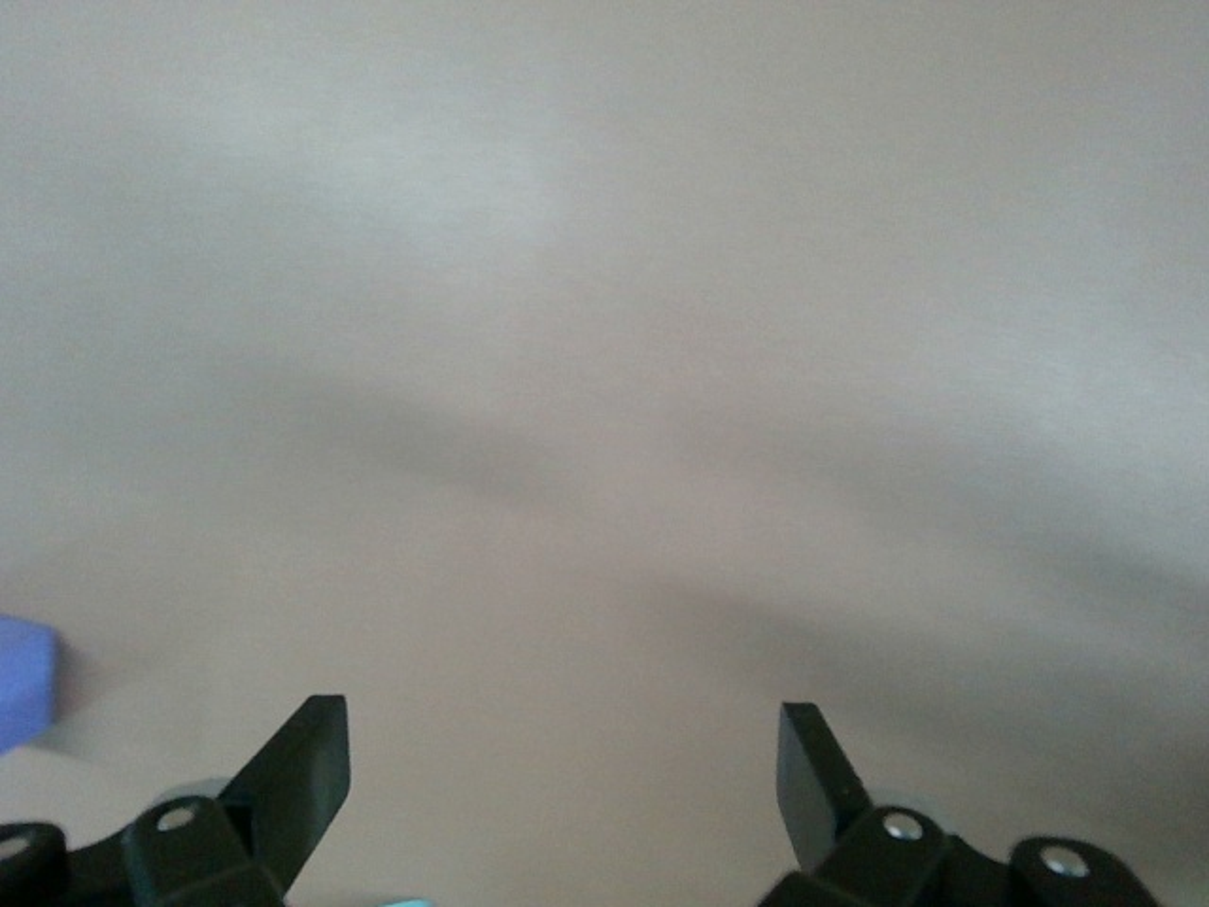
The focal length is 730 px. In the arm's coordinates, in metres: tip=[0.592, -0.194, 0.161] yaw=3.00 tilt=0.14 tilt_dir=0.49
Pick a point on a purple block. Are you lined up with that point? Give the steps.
Purple block: at (27, 643)
Spot straight below the gripper: (628, 539)
Error right in the image ≈ -0.298 m
Error up in the image ≈ -0.054 m
Image right, in the arm's axes = (cos(yaw), sin(yaw)) = (cos(3.00), sin(3.00)) = (-0.990, 0.141)
Image up, in the arm's axes = (-sin(yaw), cos(yaw)) = (-0.141, -0.990)
Move = error right · image right + error up · image up = -0.298 · (-0.990, 0.141) + (-0.054) · (-0.141, -0.990) = (0.303, 0.011) m
Goal = tip + move = (0.592, -0.194) + (0.303, 0.011) = (0.895, -0.183) m
Distance to move = √(0.303² + 0.011²) = 0.303 m
Lined up (within 0.02 m)? 0.303 ≥ 0.02, so no
